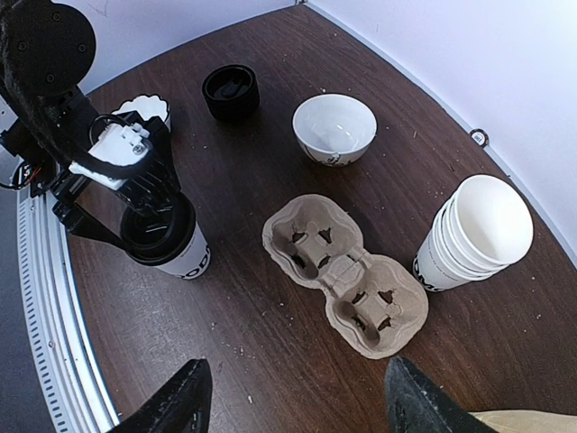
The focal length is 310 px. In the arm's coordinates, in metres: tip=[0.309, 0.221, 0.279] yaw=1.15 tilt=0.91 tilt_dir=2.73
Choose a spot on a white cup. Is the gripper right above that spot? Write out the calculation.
White cup: pixel (334, 125)
Where the gripper would land: (302, 370)
Offset right in the image ≈ 0.058 m
Offset up in the image ≈ 0.341 m
Image right, in the arm's axes = (cos(yaw), sin(yaw)) = (cos(1.15), sin(1.15)) = (0.408, 0.913)
Image up, in the arm's axes = (-sin(yaw), cos(yaw)) = (-0.913, 0.408)
Move = offset right × image right + offset up × image up = 0.058 × (0.408, 0.913) + 0.341 × (-0.913, 0.408) = (-0.288, 0.192) m
Target = tip + move = (0.309, 0.221) + (-0.288, 0.192) = (0.021, 0.413) m
Length of the move = √((-0.288)² + 0.192²) = 0.346 m
Lined up (within 0.02 m)? 0.346 ≥ 0.02, so no
